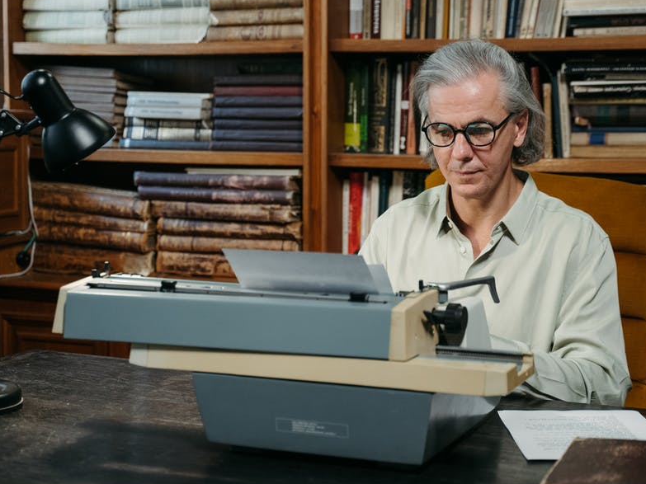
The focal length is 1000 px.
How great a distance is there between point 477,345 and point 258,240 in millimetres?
1649

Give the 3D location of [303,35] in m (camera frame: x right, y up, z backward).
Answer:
(-0.05, 0.57, -2.76)

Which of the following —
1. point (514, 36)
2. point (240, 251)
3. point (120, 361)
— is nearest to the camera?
point (240, 251)

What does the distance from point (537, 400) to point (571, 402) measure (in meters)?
0.05

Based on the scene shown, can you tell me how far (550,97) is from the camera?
8.67 ft

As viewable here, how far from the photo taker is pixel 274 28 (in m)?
2.82

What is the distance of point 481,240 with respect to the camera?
1927mm

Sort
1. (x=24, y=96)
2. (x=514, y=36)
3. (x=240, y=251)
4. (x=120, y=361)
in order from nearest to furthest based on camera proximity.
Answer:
(x=240, y=251) → (x=24, y=96) → (x=120, y=361) → (x=514, y=36)

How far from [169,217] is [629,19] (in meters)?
1.41

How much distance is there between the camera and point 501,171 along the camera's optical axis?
6.13ft

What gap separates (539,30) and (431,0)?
1.02ft

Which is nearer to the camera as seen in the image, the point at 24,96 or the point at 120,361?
the point at 24,96

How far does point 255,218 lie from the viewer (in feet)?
9.51

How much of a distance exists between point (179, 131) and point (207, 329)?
6.13ft

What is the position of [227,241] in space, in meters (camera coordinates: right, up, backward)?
(-0.28, 0.00, -2.94)

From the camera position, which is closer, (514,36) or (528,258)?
(528,258)

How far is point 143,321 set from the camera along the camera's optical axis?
47.5 inches

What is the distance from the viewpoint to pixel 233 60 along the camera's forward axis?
10.3 feet

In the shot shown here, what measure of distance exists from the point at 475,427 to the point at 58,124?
28.6 inches

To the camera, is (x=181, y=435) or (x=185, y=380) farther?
(x=185, y=380)

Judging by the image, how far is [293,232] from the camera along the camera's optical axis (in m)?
2.86

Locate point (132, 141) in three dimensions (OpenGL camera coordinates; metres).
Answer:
(-0.57, 0.30, -3.02)

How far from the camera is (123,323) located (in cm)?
122
